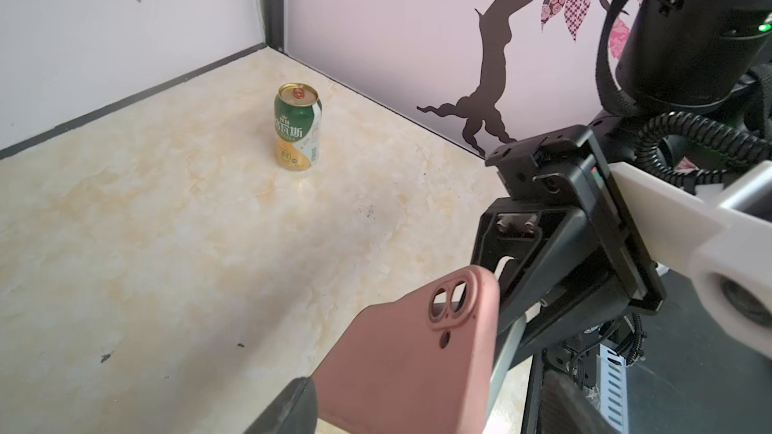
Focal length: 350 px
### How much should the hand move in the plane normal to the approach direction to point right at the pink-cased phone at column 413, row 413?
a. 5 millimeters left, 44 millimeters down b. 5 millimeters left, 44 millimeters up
a. 5 millimeters left, 44 millimeters down

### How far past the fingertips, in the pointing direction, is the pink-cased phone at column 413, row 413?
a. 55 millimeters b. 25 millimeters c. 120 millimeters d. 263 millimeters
b. 25 millimeters

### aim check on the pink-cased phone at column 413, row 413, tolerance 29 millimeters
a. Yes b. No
b. No

